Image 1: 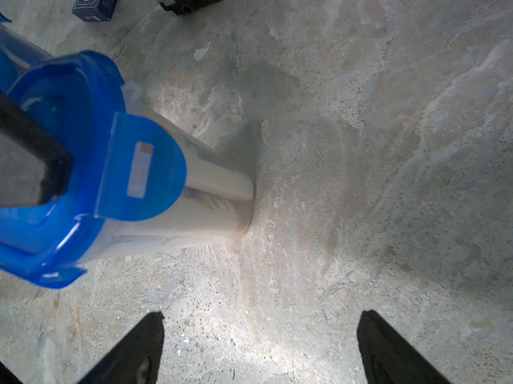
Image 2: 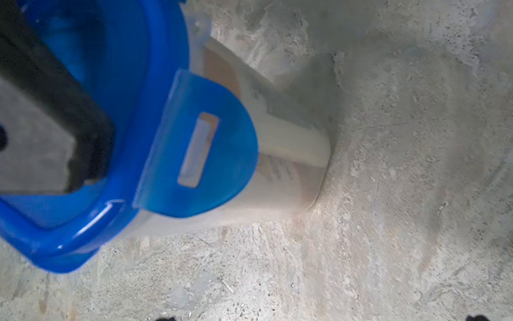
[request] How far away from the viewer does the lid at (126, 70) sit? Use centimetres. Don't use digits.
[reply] ten centimetres
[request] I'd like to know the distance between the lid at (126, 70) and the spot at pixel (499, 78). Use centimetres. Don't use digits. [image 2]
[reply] nineteen centimetres
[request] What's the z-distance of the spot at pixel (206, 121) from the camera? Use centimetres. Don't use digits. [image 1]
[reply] twenty-five centimetres
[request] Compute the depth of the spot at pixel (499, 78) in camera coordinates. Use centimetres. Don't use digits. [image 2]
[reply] seventeen centimetres
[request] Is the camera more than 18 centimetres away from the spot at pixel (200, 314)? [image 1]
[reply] yes
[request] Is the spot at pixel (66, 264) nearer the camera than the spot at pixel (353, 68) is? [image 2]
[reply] yes
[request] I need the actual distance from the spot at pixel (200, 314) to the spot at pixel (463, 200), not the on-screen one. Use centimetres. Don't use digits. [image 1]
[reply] twenty-two centimetres
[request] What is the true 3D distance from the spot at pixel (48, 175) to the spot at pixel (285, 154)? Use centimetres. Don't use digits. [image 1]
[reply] seventeen centimetres
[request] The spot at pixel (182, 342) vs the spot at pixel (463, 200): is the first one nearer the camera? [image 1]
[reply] no
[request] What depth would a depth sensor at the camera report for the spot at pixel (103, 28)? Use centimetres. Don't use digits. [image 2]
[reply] eleven centimetres
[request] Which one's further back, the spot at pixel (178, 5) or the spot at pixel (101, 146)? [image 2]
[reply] the spot at pixel (178, 5)
